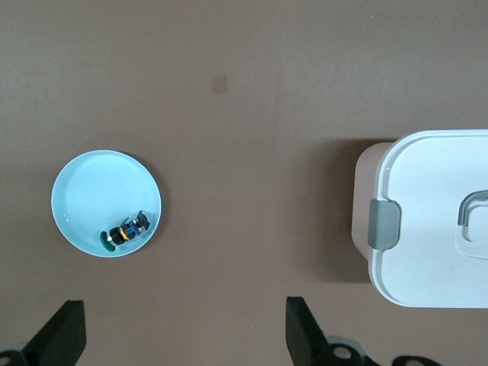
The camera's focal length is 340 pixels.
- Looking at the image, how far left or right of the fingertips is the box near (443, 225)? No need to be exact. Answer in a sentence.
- The left-right offset of the box near (443, 225) with respect to the end effector is 31 cm right.
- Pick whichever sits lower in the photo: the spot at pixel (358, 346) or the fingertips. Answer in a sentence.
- The spot at pixel (358, 346) is lower in the photo.
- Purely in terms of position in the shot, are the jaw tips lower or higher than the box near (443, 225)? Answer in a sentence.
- The jaw tips are lower in the shot.
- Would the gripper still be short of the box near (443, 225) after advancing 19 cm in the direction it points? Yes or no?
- yes
